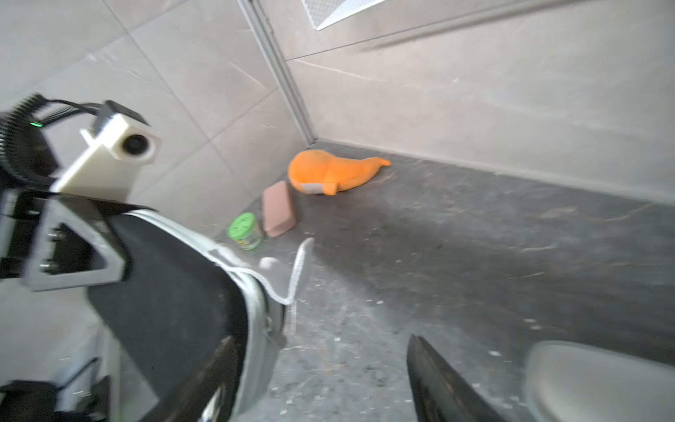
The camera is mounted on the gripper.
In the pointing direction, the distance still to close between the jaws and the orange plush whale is 43 centimetres.
